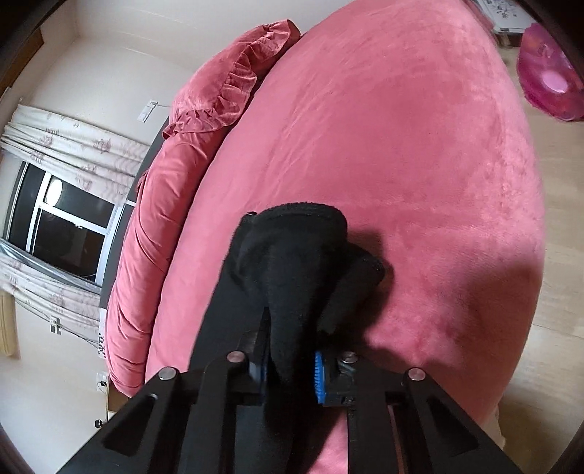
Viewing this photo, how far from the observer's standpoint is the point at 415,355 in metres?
0.085

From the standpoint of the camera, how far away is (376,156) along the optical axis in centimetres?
14.2

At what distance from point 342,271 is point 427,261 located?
0.044 m

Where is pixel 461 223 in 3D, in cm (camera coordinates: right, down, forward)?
(8.4, -1.5, 8.5)

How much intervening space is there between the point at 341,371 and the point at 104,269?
2.310 meters

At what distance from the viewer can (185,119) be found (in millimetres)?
565

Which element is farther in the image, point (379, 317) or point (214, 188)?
point (214, 188)

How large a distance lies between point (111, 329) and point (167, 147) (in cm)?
72.1

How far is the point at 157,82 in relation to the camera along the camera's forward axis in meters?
1.456

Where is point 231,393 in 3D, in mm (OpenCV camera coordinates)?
(-19, 45, 61)

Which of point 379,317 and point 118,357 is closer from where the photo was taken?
point 379,317

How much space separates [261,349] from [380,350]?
0.061 m

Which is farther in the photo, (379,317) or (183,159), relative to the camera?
(183,159)

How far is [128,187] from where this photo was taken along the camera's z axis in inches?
58.23

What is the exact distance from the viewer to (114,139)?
131.1 centimetres

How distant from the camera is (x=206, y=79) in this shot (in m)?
0.506

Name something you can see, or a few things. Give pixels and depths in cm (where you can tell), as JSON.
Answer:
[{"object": "pants", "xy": [292, 248]}, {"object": "frilled pillow", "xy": [234, 87], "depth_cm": 52.6}, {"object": "pink bag", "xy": [548, 80]}]

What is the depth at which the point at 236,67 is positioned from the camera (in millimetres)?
509
